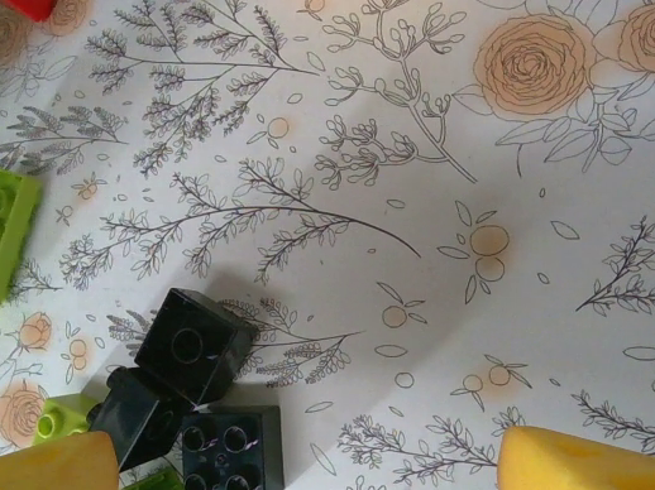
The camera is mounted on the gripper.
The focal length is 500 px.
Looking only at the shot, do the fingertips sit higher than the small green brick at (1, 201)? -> no
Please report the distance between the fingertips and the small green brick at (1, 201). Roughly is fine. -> 21cm
